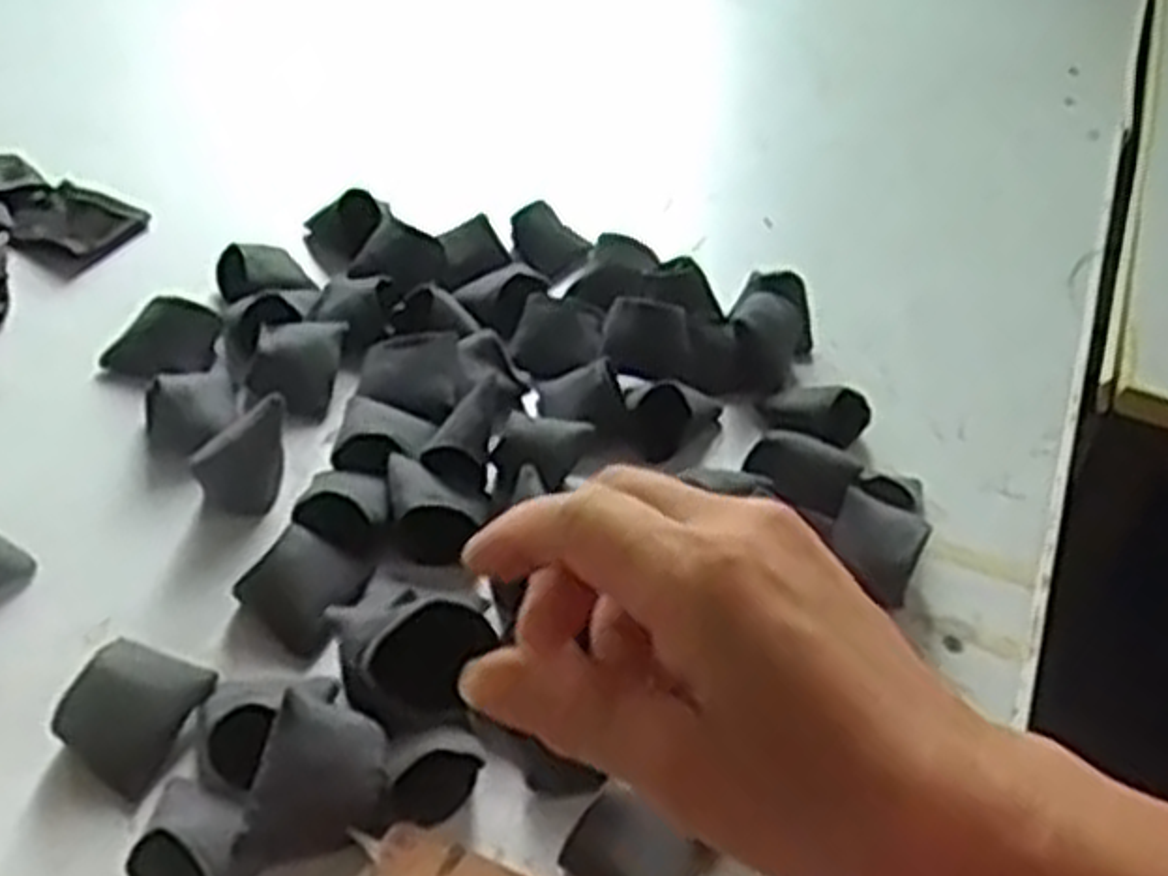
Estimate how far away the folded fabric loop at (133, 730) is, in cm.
43.0
